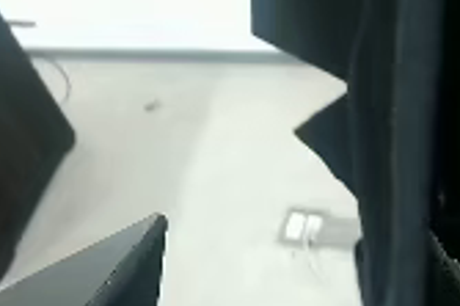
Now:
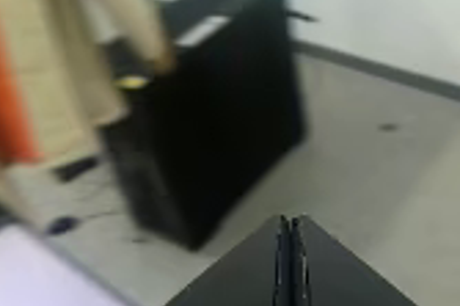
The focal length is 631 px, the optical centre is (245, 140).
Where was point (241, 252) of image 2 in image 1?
on the gripper
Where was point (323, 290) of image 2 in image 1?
on the gripper
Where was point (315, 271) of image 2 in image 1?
on the gripper
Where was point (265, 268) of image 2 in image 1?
on the gripper
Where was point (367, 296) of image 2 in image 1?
on the gripper
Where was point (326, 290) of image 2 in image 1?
on the gripper
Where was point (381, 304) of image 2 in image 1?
on the gripper
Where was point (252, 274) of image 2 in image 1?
on the gripper
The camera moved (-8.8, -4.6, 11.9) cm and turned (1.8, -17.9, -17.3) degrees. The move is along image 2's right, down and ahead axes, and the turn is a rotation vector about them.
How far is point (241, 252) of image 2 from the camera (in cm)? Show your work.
Same point in image 1: it moves with the camera, so can't triangulate
Estimated depth: about 13.4 cm
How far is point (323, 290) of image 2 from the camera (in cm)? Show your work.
Same point in image 1: it moves with the camera, so can't triangulate
Estimated depth: about 12.2 cm
